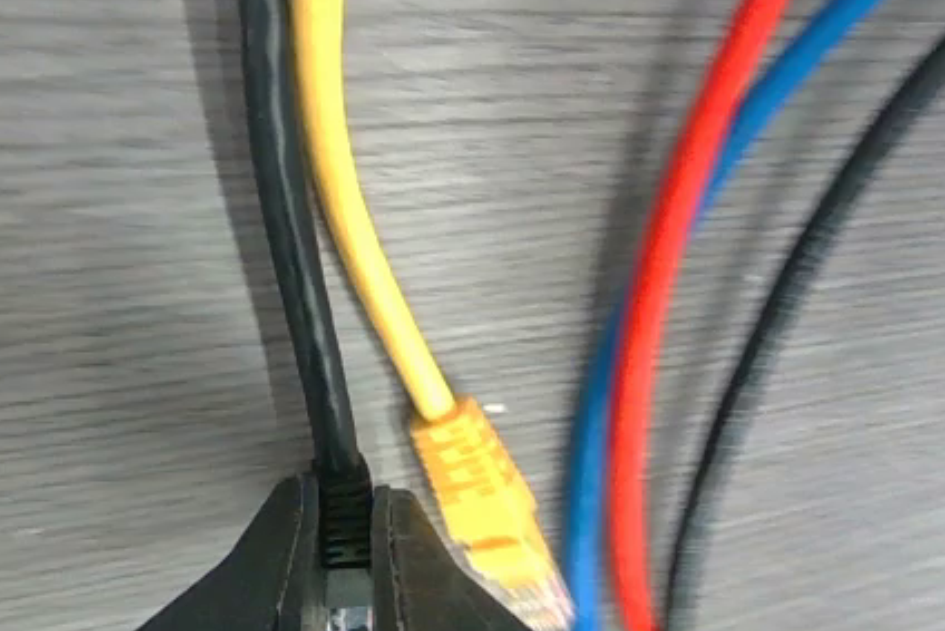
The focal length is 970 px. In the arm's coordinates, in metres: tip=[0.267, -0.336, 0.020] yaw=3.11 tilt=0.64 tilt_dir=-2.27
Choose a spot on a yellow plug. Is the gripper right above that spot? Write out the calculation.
Yellow plug: at (484, 498)
Going straight down, the gripper lands at: (315, 490)
Error right in the picture ≈ 0.023 m
Error up in the picture ≈ 0.001 m
Picture right, in the arm's axes = (cos(yaw), sin(yaw)) = (cos(3.11), sin(3.11)) = (-1.000, 0.032)
Picture up, in the arm's axes = (-sin(yaw), cos(yaw)) = (-0.032, -1.000)
Move = error right × picture right + error up × picture up = 0.023 × (-1.000, 0.032) + 0.001 × (-0.032, -1.000) = (-0.023, 0.000) m
Goal = tip + move = (0.267, -0.336) + (-0.023, 0.000) = (0.244, -0.336) m
Length of the move = √((-0.023)² + 0.000²) = 0.023 m
Lined up (within 0.02 m)? 0.023 ≥ 0.02, so no
